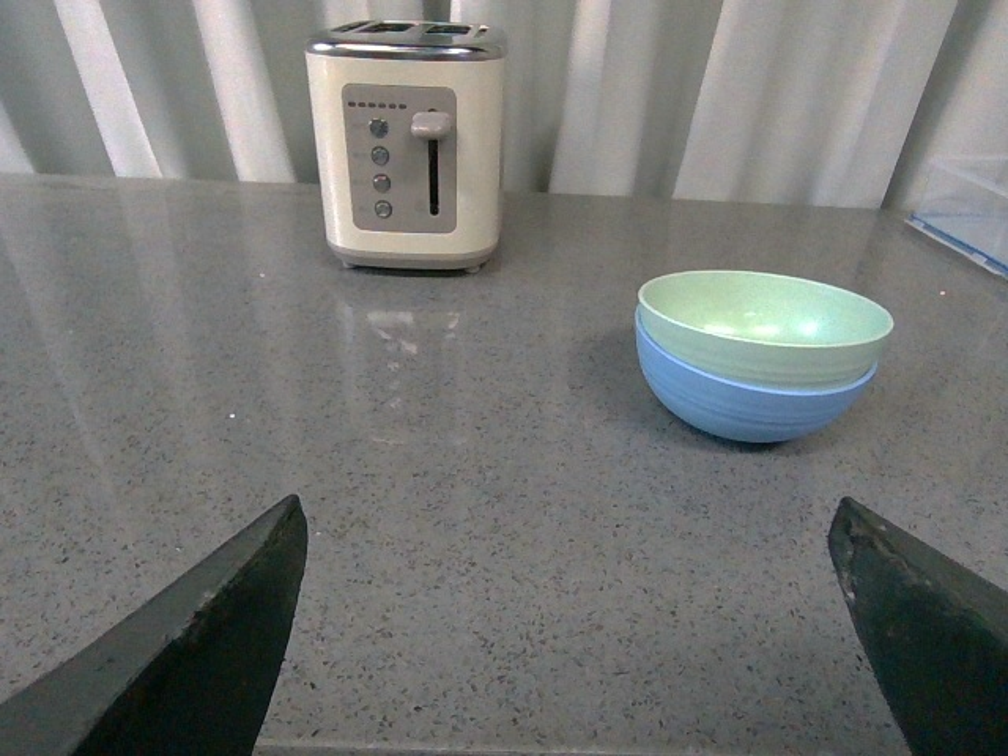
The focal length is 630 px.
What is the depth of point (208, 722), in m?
0.07
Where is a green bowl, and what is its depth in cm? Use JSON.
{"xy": [807, 329], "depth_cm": 39.1}
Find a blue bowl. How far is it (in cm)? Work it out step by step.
Pixel: (726, 408)
Endpoints: (640, 364), (844, 410)
Span in the image = √((844 - 640)² + (410 - 364)²) = 209 px
Actual span ≈ 10.8 cm
Distance = focal length × actual span / span in the image = 630 × 10.8 / 209 = 32.6 cm
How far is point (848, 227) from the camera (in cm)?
72.1
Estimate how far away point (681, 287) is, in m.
0.40
